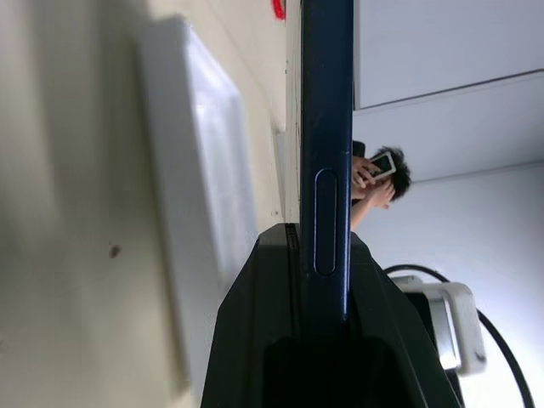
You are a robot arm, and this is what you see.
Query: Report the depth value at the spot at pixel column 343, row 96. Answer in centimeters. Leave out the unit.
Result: 6.2
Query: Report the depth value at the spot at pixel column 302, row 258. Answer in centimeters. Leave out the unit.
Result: 6.3
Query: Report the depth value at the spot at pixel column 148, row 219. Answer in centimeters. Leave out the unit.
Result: 15.0
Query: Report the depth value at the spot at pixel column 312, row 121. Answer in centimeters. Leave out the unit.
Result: 6.2
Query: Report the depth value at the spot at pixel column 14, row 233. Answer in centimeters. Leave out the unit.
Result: 8.9
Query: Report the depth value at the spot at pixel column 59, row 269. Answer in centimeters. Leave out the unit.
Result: 10.1
